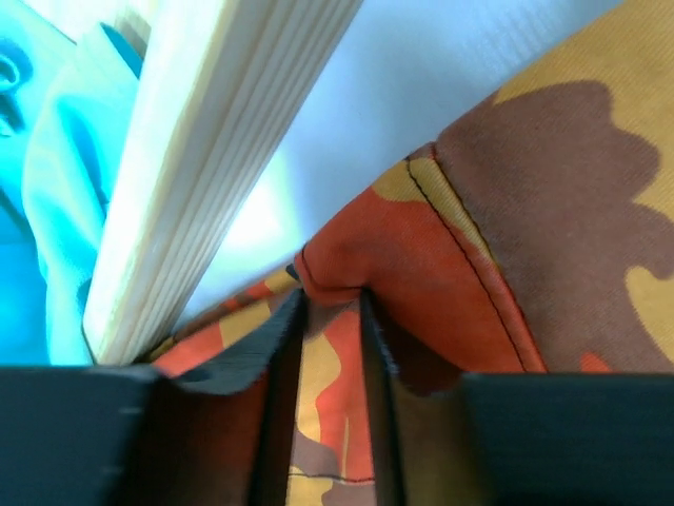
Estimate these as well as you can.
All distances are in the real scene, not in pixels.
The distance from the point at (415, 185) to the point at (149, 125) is 7 centimetres.
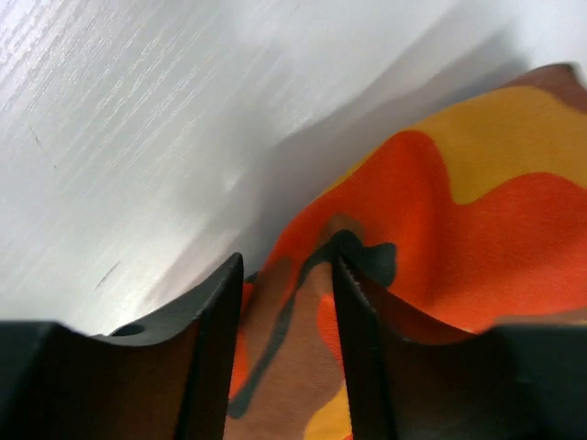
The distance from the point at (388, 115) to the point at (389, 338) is 11 centimetres.
